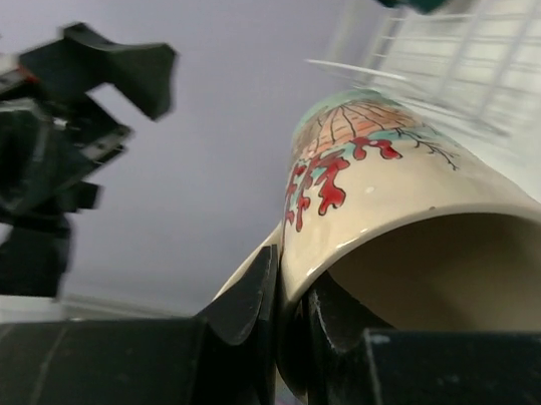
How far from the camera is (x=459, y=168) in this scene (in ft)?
0.353

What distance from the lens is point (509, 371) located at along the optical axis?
0.030 m

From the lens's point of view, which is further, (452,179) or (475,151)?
(475,151)

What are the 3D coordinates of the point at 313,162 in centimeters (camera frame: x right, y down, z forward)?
(1.5, -1.4, 14.0)

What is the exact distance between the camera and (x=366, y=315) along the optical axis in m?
0.072

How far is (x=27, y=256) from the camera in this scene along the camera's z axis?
0.359m

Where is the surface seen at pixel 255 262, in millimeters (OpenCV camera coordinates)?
(-5, 19, 124)

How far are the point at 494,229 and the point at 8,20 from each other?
633 mm

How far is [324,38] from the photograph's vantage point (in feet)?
2.079

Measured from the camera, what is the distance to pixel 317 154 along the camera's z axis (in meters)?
0.144

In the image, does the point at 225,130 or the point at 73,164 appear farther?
the point at 225,130

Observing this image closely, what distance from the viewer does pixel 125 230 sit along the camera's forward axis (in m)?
0.712

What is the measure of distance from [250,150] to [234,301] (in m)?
0.617

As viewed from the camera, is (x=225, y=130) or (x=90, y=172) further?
(x=225, y=130)

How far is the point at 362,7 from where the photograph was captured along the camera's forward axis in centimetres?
62.2

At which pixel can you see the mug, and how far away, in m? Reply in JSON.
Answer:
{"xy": [415, 207], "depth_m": 0.094}

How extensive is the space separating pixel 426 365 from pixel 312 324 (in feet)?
0.154

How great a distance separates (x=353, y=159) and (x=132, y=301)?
0.741 metres
